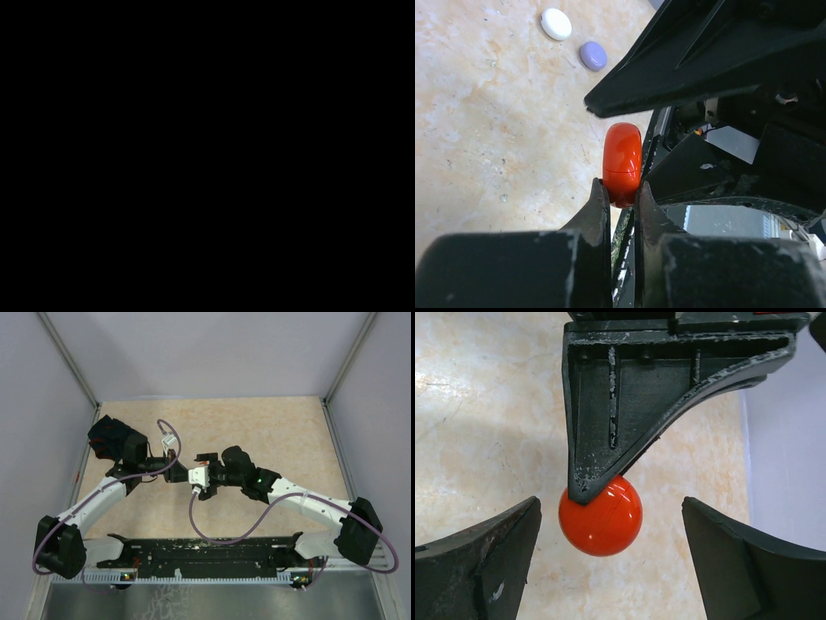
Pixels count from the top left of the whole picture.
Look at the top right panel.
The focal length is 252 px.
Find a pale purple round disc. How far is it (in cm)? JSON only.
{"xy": [593, 56], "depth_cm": 41.6}
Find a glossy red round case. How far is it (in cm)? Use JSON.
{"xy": [622, 160], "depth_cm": 12.3}
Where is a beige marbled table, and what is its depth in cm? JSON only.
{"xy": [473, 128], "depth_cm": 28.1}
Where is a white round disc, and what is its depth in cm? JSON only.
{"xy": [556, 24], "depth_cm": 37.9}
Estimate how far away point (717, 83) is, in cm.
9.1
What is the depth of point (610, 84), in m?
0.102
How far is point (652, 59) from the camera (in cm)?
10.4
